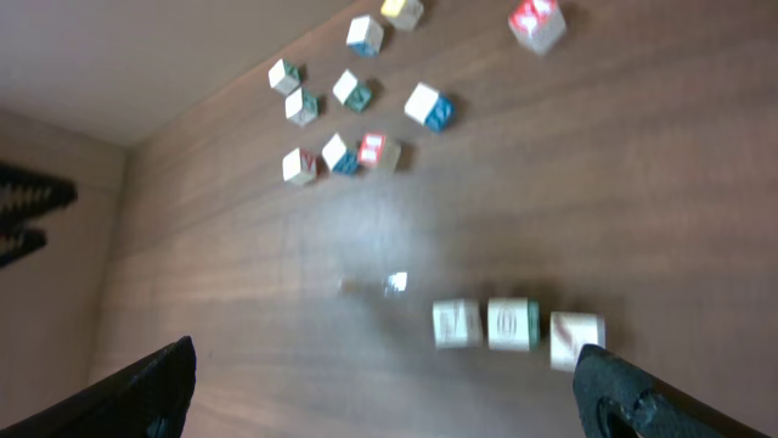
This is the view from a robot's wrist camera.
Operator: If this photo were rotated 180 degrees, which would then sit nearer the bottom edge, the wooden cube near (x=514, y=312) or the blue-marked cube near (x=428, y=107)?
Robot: the blue-marked cube
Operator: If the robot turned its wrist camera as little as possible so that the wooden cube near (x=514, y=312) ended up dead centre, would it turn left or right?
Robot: right
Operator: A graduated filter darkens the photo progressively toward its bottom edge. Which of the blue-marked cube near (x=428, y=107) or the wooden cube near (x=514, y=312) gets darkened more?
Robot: the wooden cube
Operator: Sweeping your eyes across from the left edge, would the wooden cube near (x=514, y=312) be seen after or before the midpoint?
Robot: after
